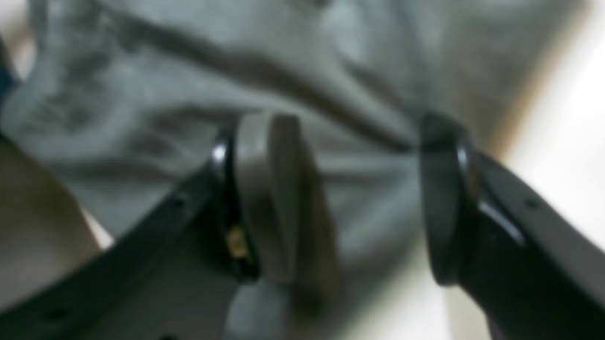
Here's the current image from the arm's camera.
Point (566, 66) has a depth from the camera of 12.3 centimetres.
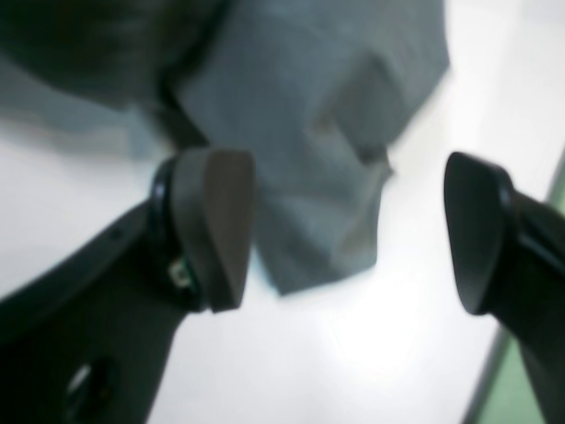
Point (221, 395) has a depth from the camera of 24.4 centimetres.
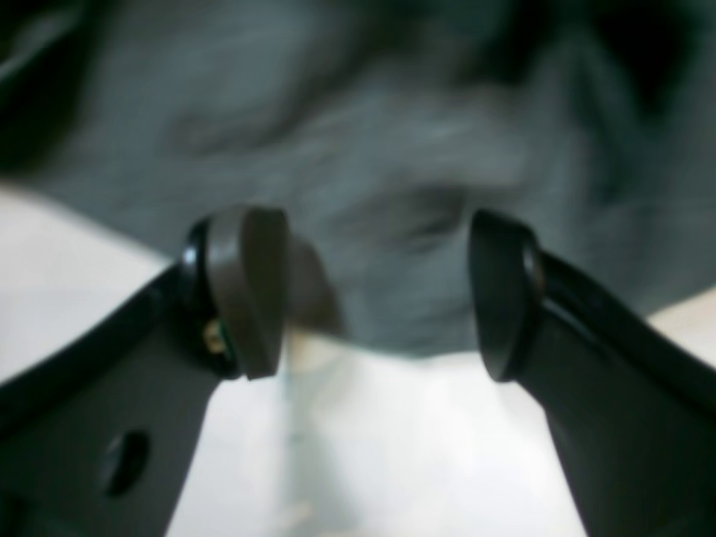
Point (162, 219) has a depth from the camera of 12.6 centimetres.
